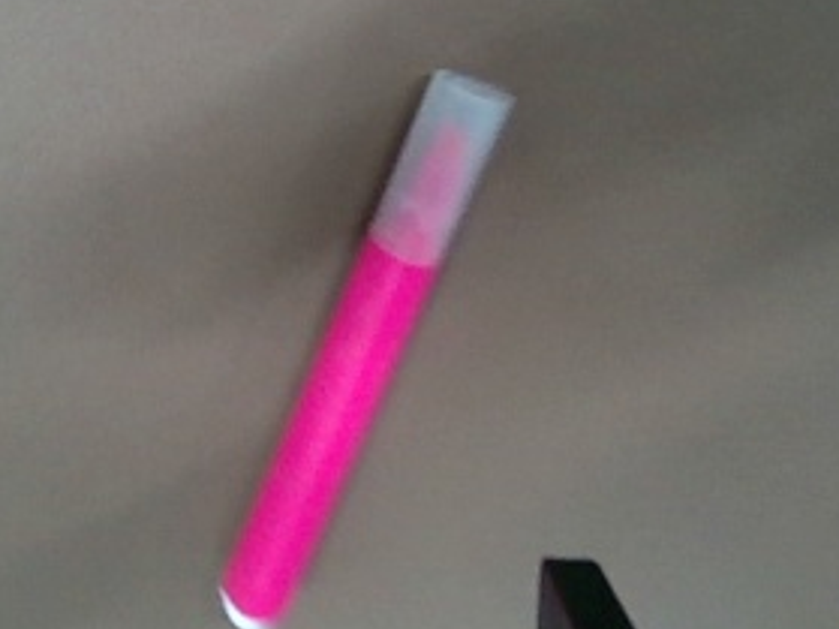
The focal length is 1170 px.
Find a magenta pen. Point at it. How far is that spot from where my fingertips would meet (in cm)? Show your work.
Where the fingertips would meet: at (207, 585), depth: about 16.4 cm
Magenta pen: at (359, 365), depth: about 23.5 cm
Forward = object depth - fingertip depth = 23.5 - 16.4 = 7.1 cm
Right of the fingertips: about 2.6 cm
Down from the fingertips: about -1.9 cm
Total distance = sqrt(forward^2 + right^2 + down^2) = sqrt(7.1^2 + 2.6^2 + (-1.9)^2) = 7.8 cm
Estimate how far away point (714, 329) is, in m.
0.245
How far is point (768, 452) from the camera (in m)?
0.256
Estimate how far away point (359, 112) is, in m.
0.228
